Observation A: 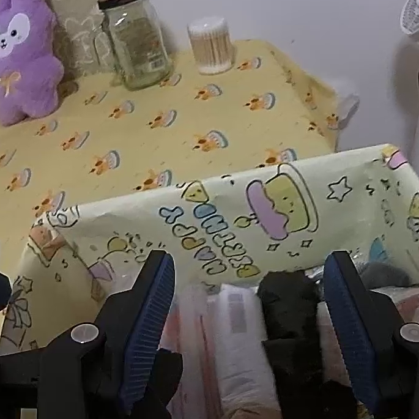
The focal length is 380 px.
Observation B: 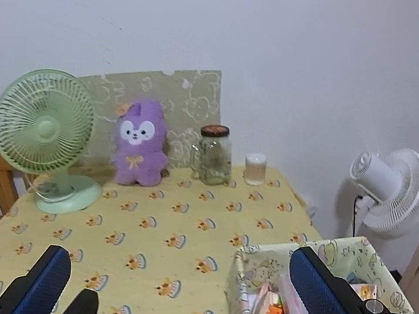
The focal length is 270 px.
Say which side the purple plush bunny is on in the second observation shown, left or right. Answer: left
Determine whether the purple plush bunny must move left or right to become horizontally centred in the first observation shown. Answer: right
